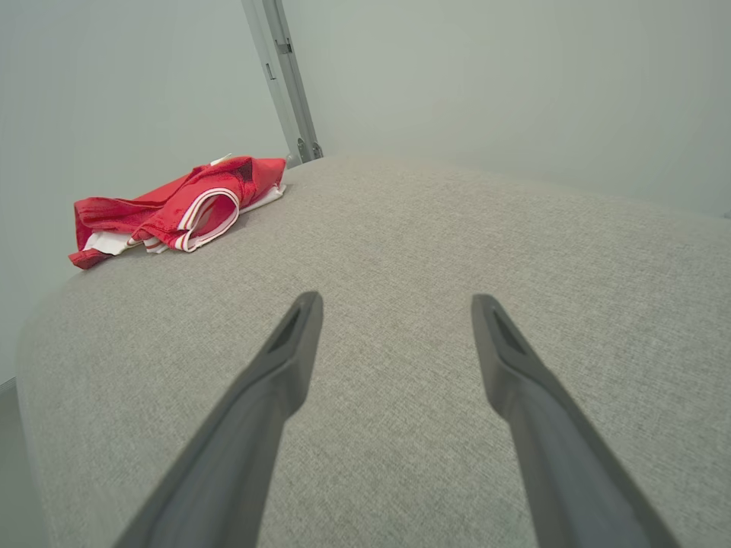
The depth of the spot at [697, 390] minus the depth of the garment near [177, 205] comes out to -24.4 centimeters.
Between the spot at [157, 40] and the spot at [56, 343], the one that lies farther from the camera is the spot at [157, 40].
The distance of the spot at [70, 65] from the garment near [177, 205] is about 51.3 centimeters.
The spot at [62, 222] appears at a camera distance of 73.6 centimeters.
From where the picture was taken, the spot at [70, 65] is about 67.0 centimeters away.
